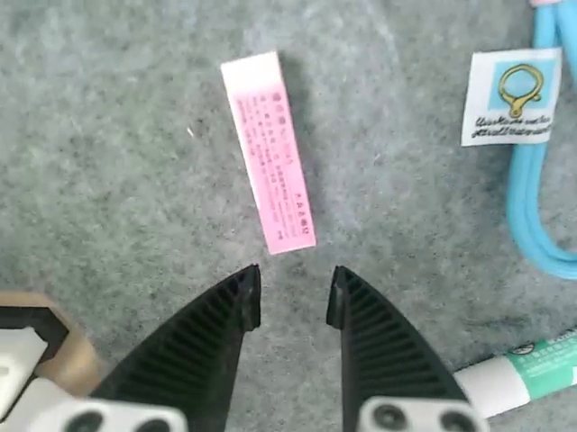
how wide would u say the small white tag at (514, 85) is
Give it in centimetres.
Around 3 centimetres, I'd say.
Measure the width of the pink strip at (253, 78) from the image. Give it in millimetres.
16 millimetres
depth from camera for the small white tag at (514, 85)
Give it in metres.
Around 0.13 metres.
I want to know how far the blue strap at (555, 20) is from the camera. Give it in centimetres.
Roughly 13 centimetres.
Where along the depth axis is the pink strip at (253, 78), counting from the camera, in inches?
Depth: 5 inches.
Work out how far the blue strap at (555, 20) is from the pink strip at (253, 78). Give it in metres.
It's about 0.10 metres.
